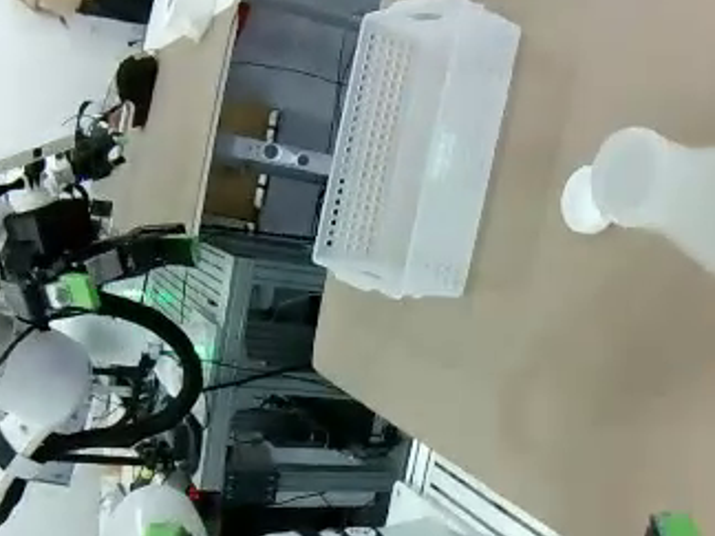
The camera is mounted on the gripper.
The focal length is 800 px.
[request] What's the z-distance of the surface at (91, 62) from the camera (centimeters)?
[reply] 413.7 cm
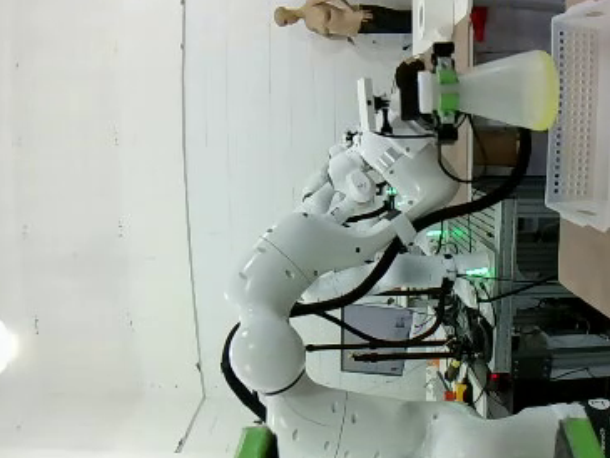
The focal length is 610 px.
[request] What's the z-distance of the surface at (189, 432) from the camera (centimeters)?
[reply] 433.3 cm
